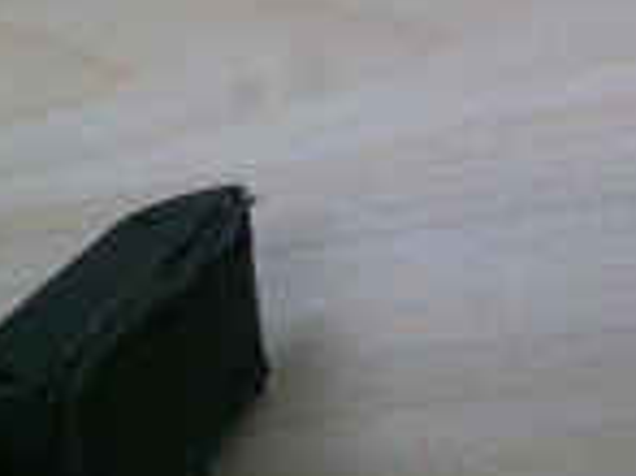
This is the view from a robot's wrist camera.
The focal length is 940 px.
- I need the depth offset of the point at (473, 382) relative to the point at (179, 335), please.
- about 2.3 cm
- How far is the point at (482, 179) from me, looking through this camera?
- about 11.5 cm
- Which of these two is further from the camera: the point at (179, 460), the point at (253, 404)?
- the point at (253, 404)
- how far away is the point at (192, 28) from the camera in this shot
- about 13.5 cm
